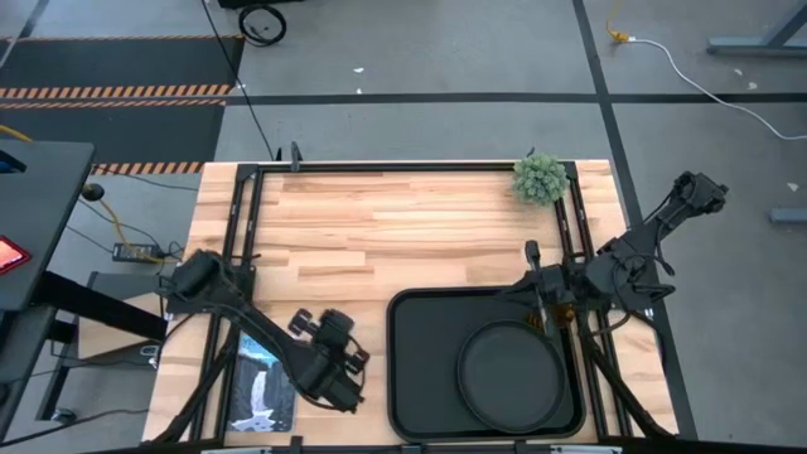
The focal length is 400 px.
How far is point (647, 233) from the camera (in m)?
0.73
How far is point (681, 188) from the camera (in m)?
0.79
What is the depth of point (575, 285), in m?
0.71
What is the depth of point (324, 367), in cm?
67.3
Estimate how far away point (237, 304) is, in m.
0.63
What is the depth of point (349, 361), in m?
0.83
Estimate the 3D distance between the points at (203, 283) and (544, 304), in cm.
58.9
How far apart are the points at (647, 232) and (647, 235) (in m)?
0.005
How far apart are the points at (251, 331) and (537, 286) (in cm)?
50.7
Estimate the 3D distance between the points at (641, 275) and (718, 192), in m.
0.26
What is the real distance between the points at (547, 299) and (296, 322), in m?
0.50
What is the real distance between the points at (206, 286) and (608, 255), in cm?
66.5
